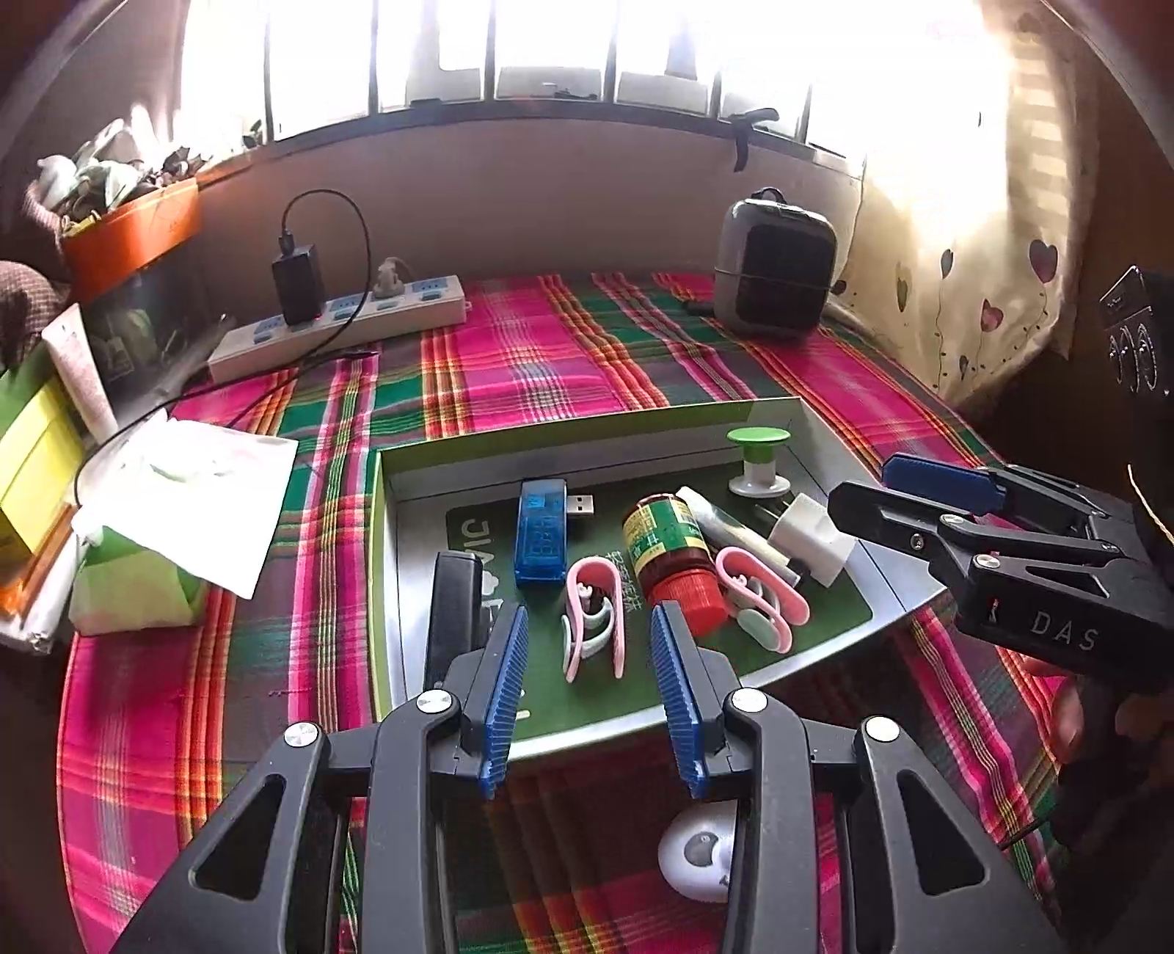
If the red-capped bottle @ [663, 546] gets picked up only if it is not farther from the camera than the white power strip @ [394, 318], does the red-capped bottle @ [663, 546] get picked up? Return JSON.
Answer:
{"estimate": "yes"}
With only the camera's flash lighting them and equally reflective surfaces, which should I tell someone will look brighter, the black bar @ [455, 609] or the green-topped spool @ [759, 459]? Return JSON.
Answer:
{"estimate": "the black bar"}
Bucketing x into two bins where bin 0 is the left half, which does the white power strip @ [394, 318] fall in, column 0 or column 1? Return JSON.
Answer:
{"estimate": "column 0"}
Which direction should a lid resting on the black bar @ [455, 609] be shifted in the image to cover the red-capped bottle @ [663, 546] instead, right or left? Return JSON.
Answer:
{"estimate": "right"}
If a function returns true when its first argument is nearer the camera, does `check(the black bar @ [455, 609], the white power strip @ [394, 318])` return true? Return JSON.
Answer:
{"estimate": "yes"}
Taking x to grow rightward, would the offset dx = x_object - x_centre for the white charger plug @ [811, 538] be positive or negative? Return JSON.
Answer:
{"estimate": "positive"}
